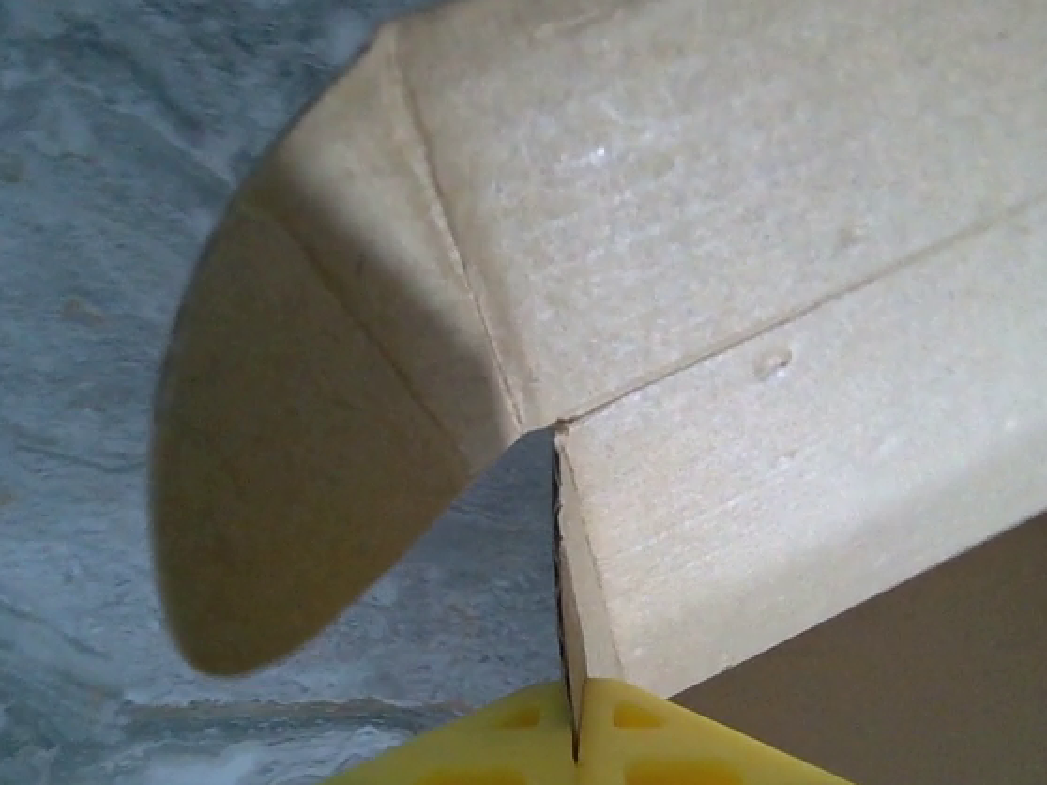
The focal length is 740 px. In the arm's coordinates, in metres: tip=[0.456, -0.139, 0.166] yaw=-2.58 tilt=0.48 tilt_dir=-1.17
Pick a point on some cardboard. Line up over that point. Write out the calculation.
Cardboard: pixel (978, 693)
Where the gripper would land: (534, 565)
Offset right in the picture ≈ 0.106 m
Offset up in the picture ≈ -0.024 m
Picture right, in the arm's axes = (cos(yaw), sin(yaw)) = (cos(-2.58), sin(-2.58)) = (-0.846, -0.533)
Picture up, in the arm's axes = (-sin(yaw), cos(yaw)) = (0.533, -0.846)
Move = offset right × picture right + offset up × picture up = 0.106 × (-0.846, -0.533) + (-0.024) × (0.533, -0.846) = (-0.102, -0.036) m
Goal = tip + move = (0.456, -0.139) + (-0.102, -0.036) = (0.354, -0.175) m
Distance to move = √((-0.102)² + (-0.036)²) = 0.108 m
Lined up to begin with (within 0.02 m)? 0.108 ≥ 0.02, so no
